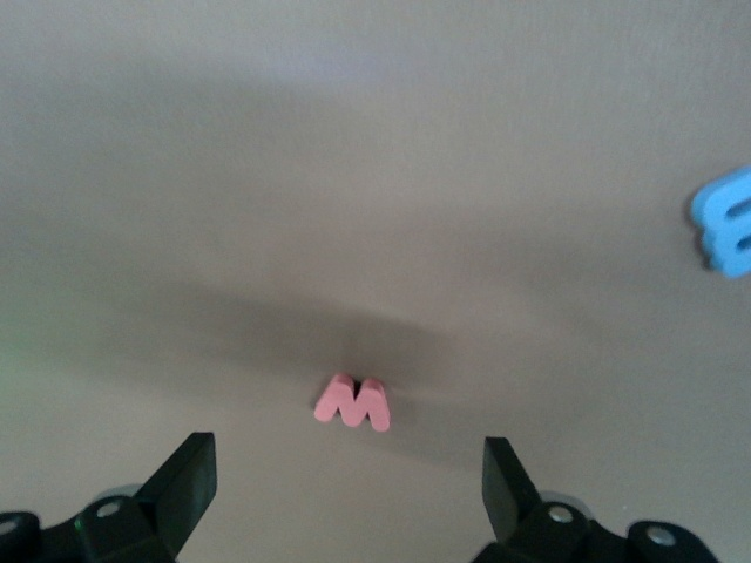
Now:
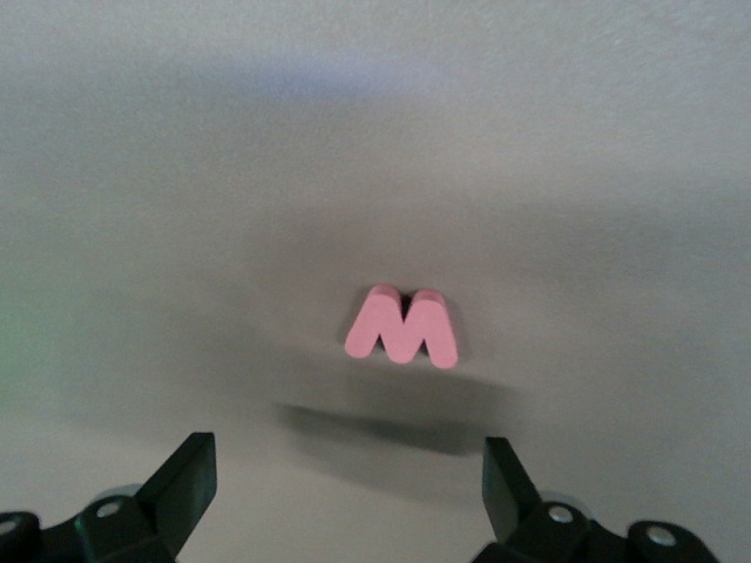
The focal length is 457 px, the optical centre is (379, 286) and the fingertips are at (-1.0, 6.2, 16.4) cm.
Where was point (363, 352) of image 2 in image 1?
[326, 418]
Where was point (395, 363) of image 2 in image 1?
[348, 426]
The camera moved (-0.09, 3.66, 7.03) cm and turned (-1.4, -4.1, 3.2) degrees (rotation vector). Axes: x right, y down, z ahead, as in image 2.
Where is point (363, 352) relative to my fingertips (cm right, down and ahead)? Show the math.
In image 1: (326, 418)
Lens distortion: small
Corrected for the turn = (326, 418) rotated by (1.4, 4.1, -3.2) degrees = (366, 407)
Parallax in y = 407 - 352 = 55 px
Pixels from centre = 407 - 286 = 121 px
Depth = (focal length × move down - pixels from centre × move ahead) / parallax = (457 × 3.66 - 121 × 7.03) / 55 = (1672.62 - 850.63) / 55 = 821.99 / 55 = 14.9 cm
Right of the camera = (x - centre x) × depth / focal length = (363 - 379) × 14.9 / 457 = -0.5 cm
Down from the camera = (y - centre y) × depth / focal length = (352 - 286) × 14.9 / 457 = 2.2 cm
Offset = (right, down, depth) - fingertips = (-0.5, 2.2, 14.9) - (-1.0, 6.2, 16.4) = (0.5, -4.0, -1.5) cm
Would the fingertips close on that exact spot? no
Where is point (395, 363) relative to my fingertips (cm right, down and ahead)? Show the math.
In image 1: (348, 426)
Lens distortion: small
Corrected for the turn = (348, 426) rotated by (1.4, 4.1, -3.2) degrees = (388, 414)
Parallax in y = 414 - 363 = 51 px
Pixels from centre = 414 - 286 = 128 px
Depth = (focal length × move down - pixels from centre × move ahead) / parallax = (457 × 3.66 - 128 × 7.03) / 51 = (1672.62 - 899.84) / 51 = 772.78 / 51 = 15.2 cm
Right of the camera = (x - centre x) × depth / focal length = (395 - 379) × 15.2 / 457 = 0.5 cm
Down from the camera = (y - centre y) × depth / focal length = (363 - 286) × 15.2 / 457 = 2.6 cm
Offset = (right, down, depth) - fingertips = (0.5, 2.6, 15.2) - (-1.0, 6.2, 16.4) = (1.5, -3.6, -1.2) cm
Would the fingertips close on that exact spot? no
